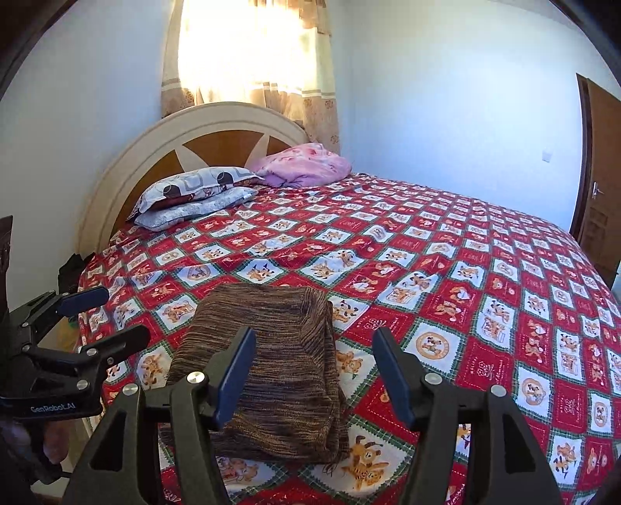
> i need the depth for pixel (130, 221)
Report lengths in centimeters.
Roughly 88.0 centimeters from the viewpoint.
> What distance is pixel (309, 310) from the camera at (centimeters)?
33.4 centimeters.
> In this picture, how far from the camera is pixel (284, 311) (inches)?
13.0 inches or so.
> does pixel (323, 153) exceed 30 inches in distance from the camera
Yes
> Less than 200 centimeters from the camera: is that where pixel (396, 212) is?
Yes
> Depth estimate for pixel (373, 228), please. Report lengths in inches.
It's about 26.8 inches away.
